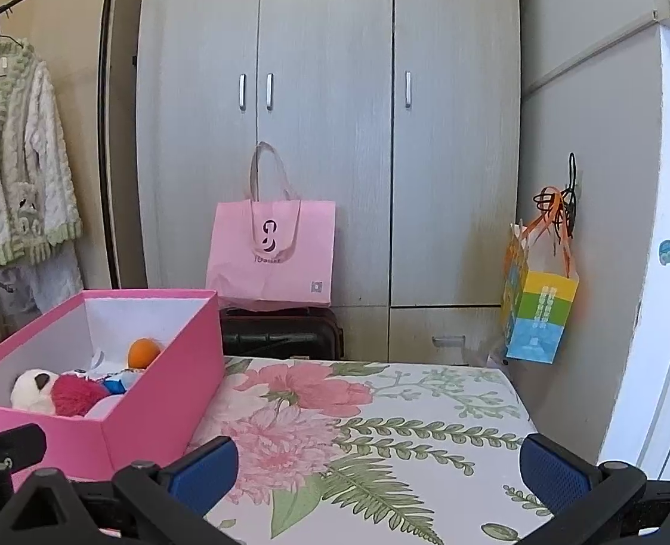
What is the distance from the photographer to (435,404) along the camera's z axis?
47.0cm

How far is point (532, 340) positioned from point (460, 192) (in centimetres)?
49.0

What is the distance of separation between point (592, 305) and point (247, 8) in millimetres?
1089

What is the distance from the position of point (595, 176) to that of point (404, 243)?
0.564m

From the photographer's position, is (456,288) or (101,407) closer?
(101,407)

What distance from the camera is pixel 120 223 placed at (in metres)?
1.340

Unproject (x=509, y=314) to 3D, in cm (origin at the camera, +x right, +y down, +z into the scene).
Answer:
(35.7, 8.1, 86.7)

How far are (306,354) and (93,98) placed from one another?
3.419 ft

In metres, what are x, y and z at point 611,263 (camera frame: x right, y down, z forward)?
(0.449, -0.029, 0.632)

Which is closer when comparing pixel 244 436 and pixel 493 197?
pixel 244 436

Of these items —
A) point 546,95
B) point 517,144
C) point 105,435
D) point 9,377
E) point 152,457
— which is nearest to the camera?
point 105,435

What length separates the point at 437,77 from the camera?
1070 mm

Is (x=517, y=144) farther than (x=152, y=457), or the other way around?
(x=517, y=144)

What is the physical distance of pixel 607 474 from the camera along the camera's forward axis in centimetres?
7.3

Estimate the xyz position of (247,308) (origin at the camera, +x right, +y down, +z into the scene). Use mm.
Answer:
(-218, 85, 1099)

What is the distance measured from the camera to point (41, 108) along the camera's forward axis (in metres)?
1.056

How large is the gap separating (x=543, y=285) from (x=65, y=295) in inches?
53.73

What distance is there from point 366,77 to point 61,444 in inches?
41.92

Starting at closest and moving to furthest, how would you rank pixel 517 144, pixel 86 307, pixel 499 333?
pixel 86 307 → pixel 517 144 → pixel 499 333

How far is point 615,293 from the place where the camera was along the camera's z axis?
24.22 inches

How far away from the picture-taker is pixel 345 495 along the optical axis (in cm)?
33.3

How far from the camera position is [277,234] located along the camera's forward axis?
108.2 centimetres

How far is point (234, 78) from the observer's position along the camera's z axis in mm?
1085
